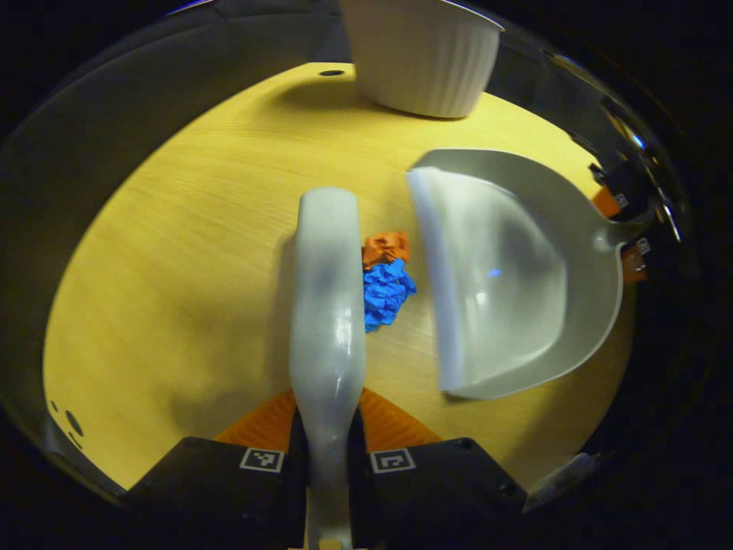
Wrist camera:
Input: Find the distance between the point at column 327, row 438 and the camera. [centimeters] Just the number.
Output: 8.6
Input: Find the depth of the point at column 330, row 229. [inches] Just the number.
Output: 5.1
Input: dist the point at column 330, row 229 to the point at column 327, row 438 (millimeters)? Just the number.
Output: 120
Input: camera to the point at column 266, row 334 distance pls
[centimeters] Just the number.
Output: 14.8
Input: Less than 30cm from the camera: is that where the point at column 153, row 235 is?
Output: Yes
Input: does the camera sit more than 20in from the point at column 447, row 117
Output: No
